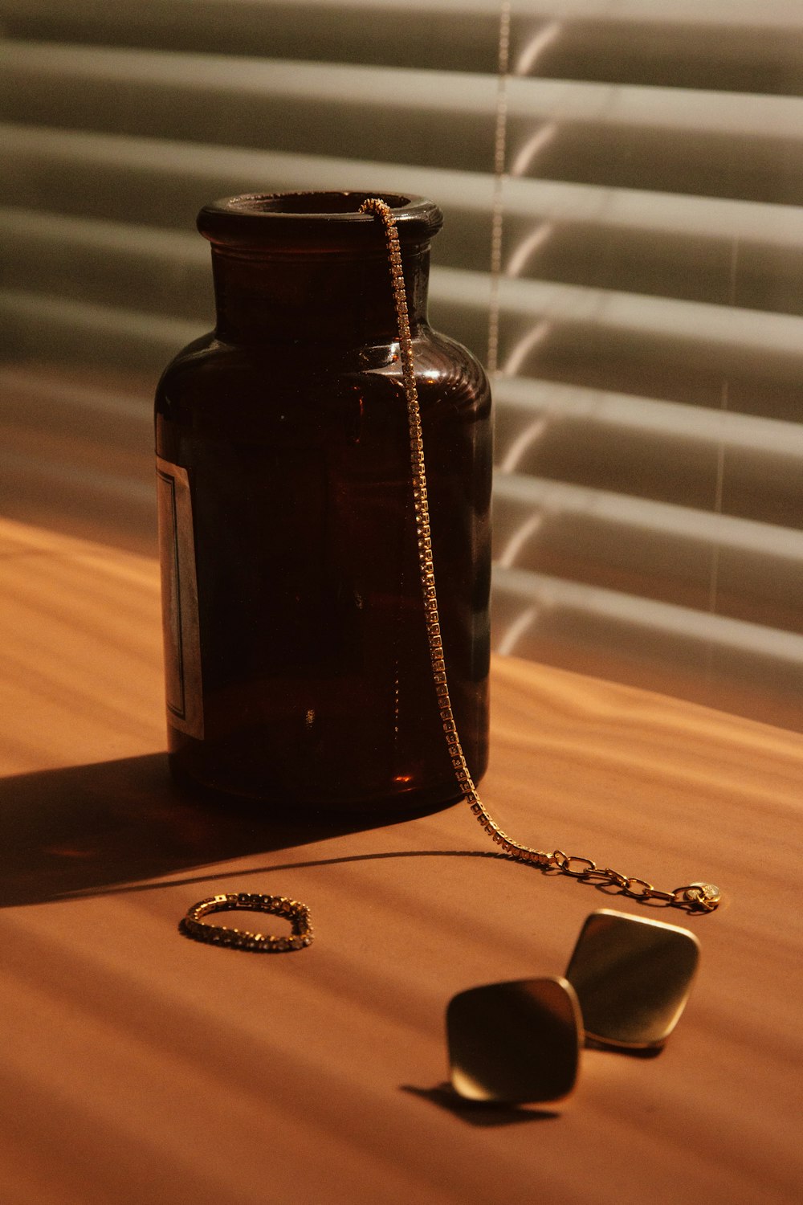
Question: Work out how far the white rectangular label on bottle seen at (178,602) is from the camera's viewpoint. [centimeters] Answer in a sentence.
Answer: The white rectangular label on bottle seen at (178,602) lies at roughly 42.3 cm from the camera.

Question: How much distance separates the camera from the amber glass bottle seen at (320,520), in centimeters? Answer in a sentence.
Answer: Looking through the camera, the amber glass bottle seen at (320,520) is about 40.7 cm away.

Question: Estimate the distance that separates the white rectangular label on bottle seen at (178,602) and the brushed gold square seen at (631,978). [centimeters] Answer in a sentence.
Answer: The brushed gold square seen at (631,978) lies at a distance from the white rectangular label on bottle seen at (178,602) of about 11.3 cm.

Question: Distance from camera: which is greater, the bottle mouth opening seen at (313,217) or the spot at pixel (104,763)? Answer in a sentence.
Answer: Of the bottle mouth opening seen at (313,217) and the spot at pixel (104,763), the camera is farther from the spot at pixel (104,763).

